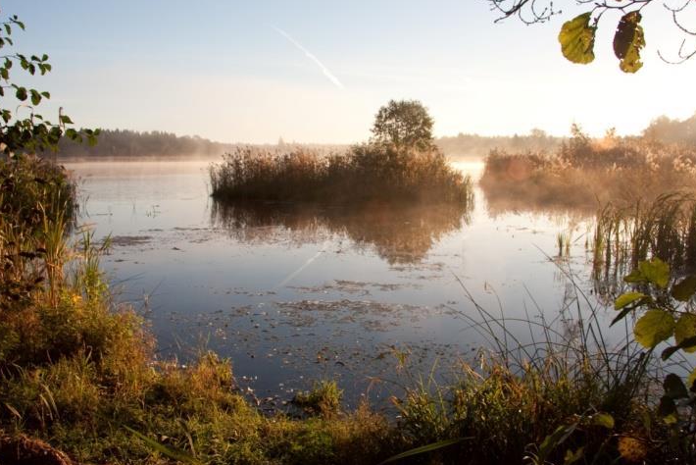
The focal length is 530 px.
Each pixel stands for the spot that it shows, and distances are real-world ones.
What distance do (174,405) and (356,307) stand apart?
3069 millimetres

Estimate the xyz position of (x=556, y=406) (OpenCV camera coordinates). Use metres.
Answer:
(1.09, 0.91, 2.81)

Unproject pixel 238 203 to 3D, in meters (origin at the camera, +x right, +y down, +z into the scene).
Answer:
(-3.64, -0.97, 17.70)

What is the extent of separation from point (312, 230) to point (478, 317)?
676 cm

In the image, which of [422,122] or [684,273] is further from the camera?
[422,122]

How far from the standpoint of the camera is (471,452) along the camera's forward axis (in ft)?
9.25

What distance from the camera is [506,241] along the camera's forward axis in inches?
422

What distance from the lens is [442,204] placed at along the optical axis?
54.4 feet

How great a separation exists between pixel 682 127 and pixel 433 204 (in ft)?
123

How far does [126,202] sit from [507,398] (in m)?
16.6

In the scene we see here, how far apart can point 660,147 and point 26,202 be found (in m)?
20.0

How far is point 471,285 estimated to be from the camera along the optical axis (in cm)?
731

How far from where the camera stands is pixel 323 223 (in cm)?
1334

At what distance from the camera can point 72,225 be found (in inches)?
501

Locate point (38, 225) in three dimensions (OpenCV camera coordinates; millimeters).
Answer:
(-3152, -76, 5398)

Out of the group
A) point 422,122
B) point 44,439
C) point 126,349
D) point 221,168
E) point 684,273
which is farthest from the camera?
point 422,122

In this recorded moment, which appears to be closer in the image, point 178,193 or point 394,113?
point 178,193

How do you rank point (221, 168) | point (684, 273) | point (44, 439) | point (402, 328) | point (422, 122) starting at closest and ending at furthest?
point (44, 439)
point (402, 328)
point (684, 273)
point (221, 168)
point (422, 122)

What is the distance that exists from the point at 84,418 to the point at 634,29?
329 cm

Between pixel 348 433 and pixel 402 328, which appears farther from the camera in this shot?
pixel 402 328

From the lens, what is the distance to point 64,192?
12.8 m

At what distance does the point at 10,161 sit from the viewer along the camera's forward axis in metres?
4.66

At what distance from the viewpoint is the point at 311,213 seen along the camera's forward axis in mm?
15194
